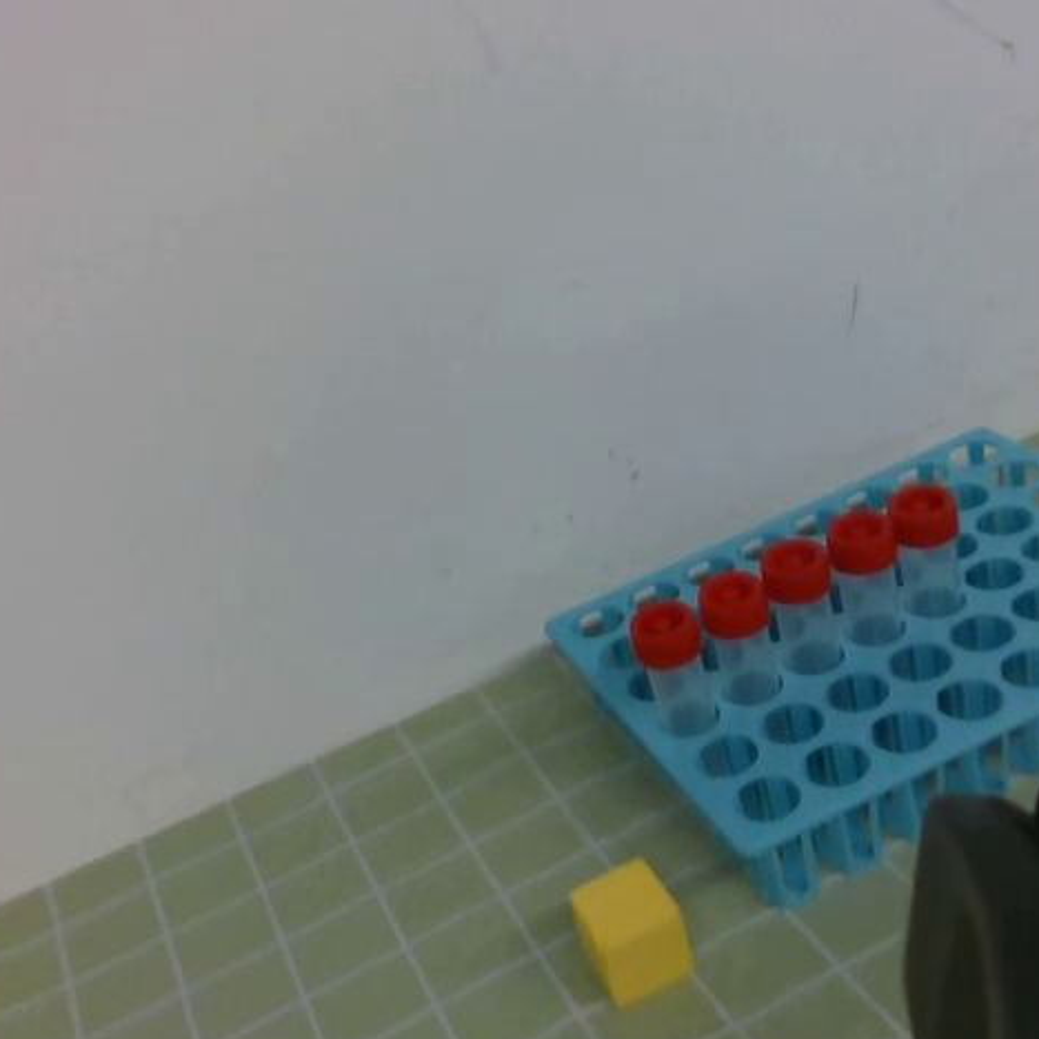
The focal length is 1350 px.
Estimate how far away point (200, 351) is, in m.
0.641
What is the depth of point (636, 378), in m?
0.711
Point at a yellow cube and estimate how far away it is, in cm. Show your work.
Location: (627, 915)
Endpoints: (589, 953), (679, 909)
Apparent size = sqrt((679 - 589)^2 + (953 - 909)^2) = 100 px
True size: about 4.0 cm
Distance from the camera = focal length * true size / apparent size = 1350 * 4.0 / 100 = 54.0 cm
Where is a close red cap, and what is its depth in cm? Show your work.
Location: (731, 598)
Endpoints: (700, 604), (767, 604)
Apparent size = 767 - 700 = 67 px
True size: about 2.9 cm
Distance from the camera = focal length * true size / apparent size = 1350 * 2.9 / 67 = 58.4 cm
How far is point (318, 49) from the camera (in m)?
0.597
